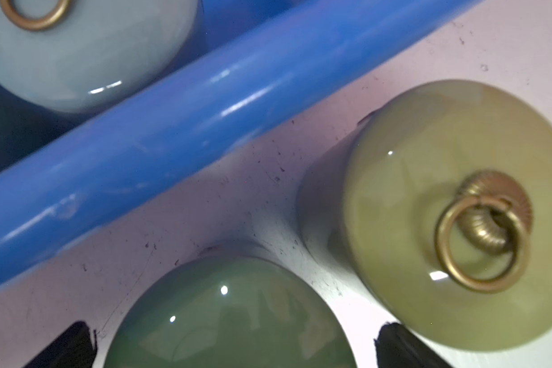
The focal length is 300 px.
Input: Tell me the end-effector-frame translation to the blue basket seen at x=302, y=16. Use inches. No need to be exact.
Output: right 1 in, up 3 in, forward 0 in
